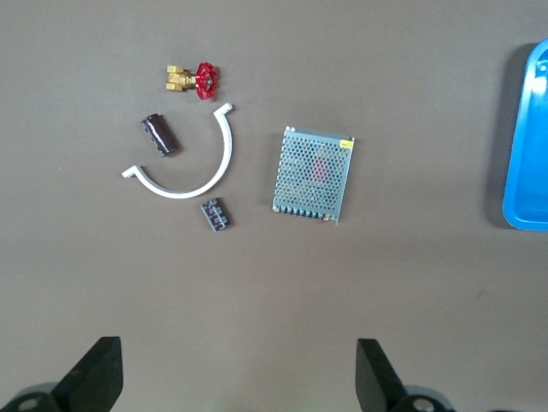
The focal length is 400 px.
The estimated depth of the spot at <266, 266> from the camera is 64.5 centimeters.
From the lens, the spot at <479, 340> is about 64.7 centimeters away.
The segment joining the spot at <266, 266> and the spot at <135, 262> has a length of 21.8 centimeters.
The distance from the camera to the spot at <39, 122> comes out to 62.1 centimeters.
